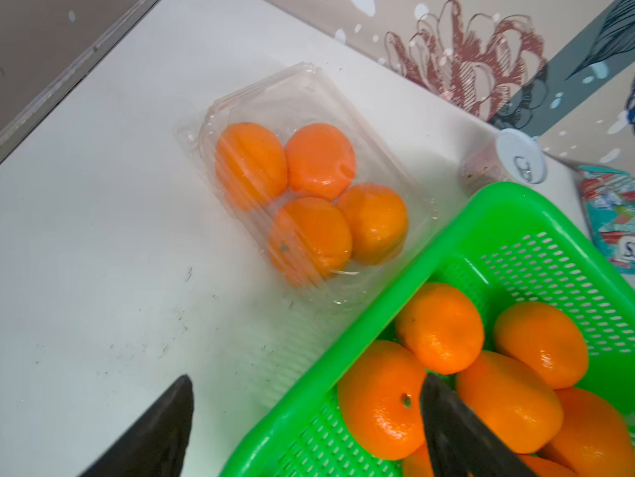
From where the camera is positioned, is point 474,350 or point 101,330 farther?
point 474,350

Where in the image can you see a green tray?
(456, 248)

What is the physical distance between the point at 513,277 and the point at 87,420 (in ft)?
1.333

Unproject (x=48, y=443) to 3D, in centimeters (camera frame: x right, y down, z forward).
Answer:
(-18.7, 13.3, 18.9)

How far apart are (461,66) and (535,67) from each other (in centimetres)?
9.7

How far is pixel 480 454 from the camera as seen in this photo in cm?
6.7

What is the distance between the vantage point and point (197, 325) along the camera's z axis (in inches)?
9.42

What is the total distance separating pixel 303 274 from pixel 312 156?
0.102 m

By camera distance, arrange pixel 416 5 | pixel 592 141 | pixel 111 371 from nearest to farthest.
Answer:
pixel 111 371 < pixel 416 5 < pixel 592 141

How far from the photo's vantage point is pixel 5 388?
0.191 m

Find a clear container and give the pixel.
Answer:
(314, 88)

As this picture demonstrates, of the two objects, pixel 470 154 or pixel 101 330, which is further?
pixel 470 154

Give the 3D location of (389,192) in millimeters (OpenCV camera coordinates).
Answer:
(65, -39, 257)

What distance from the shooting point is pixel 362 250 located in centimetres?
24.4

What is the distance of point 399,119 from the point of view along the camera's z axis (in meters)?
0.395

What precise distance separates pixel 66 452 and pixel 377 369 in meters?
0.226

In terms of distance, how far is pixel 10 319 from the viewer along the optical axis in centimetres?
20.2

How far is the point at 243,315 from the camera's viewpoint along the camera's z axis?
25.3 centimetres

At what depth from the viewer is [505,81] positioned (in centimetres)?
43.2
